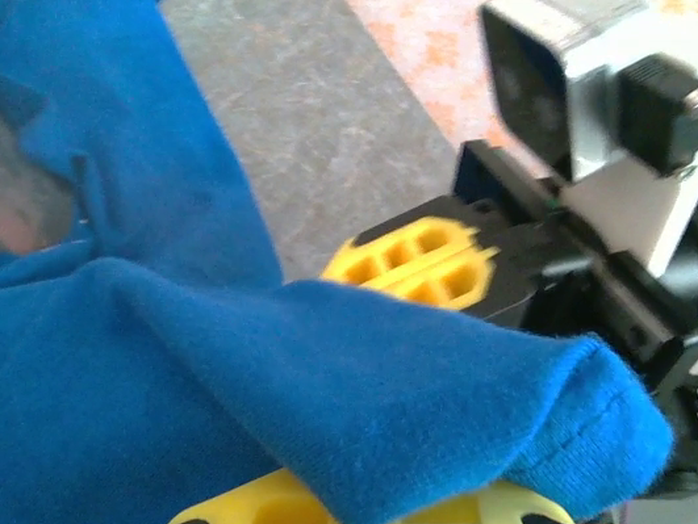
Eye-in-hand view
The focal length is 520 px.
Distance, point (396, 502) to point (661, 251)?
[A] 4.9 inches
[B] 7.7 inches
[A] 4.9 inches
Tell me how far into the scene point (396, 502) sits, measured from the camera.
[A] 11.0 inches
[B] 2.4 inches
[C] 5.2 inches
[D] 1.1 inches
[B] 2.4 inches
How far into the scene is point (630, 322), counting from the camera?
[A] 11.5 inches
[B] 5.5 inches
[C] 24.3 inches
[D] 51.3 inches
[B] 5.5 inches
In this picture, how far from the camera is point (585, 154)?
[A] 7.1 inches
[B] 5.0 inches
[B] 5.0 inches
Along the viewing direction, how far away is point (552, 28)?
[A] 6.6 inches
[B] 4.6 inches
[B] 4.6 inches
